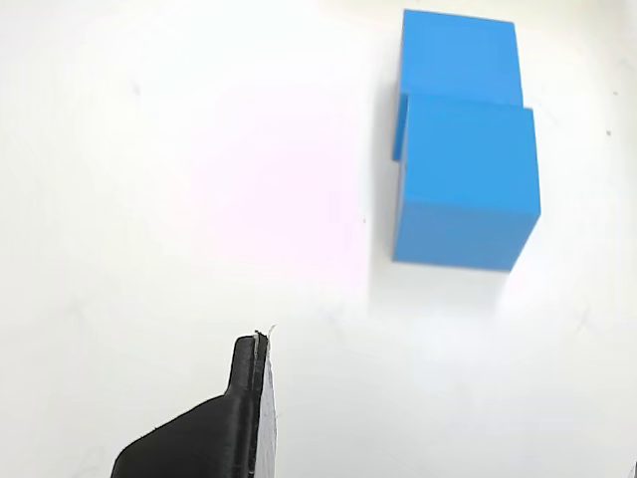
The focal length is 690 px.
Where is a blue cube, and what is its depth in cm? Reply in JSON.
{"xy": [470, 184], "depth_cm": 24.4}
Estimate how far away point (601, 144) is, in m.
0.318
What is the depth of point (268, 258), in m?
0.287
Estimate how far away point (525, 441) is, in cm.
25.1
